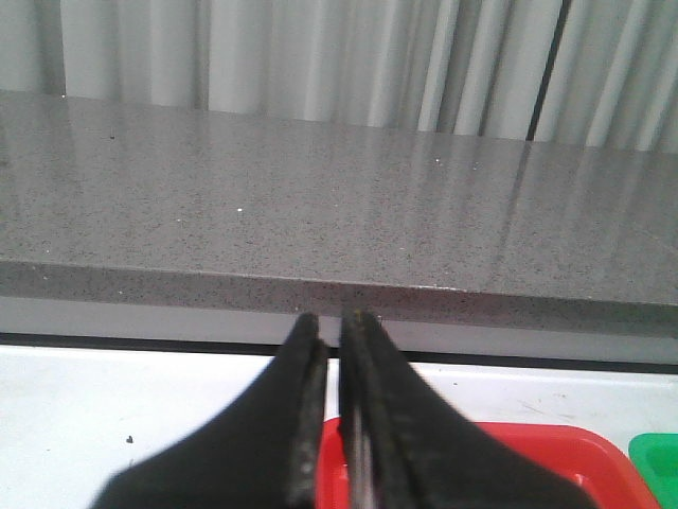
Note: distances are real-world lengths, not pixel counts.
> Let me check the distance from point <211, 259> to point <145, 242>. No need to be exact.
8 cm
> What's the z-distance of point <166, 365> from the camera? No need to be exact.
52 cm
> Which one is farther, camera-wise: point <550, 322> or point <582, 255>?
point <582, 255>
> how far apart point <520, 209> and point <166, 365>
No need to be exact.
52 cm
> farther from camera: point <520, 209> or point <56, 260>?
point <520, 209>
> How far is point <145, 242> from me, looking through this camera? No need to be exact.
54 cm
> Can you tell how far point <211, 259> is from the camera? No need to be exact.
53 cm
